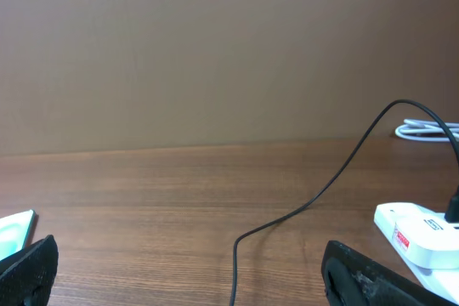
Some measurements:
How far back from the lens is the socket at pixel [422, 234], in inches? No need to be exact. I'd say 11 inches.
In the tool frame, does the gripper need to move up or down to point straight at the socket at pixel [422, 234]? It's down in the gripper's frame.
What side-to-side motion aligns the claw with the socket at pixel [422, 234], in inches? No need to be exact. Maybe 9 inches to the right.
